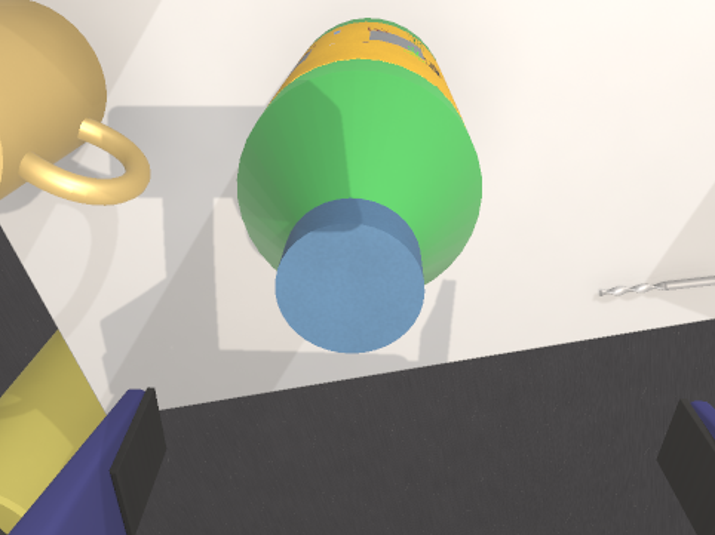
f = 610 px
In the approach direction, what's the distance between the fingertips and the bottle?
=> The bottle is 43 mm ahead.
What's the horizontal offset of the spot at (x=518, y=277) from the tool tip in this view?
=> For the spot at (x=518, y=277): 70 mm to the right.
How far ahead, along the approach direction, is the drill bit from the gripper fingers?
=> Estimated 174 mm.
